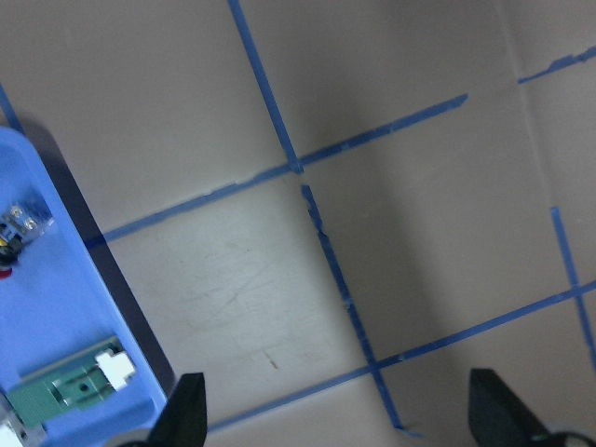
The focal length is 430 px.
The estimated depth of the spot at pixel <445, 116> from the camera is forty-three centimetres.
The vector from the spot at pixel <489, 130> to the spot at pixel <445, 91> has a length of six centimetres.
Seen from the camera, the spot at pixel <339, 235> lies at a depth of forty-five centimetres.
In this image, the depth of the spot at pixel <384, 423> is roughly forty-nine centimetres.
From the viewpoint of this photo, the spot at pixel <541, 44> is forty-two centimetres away.
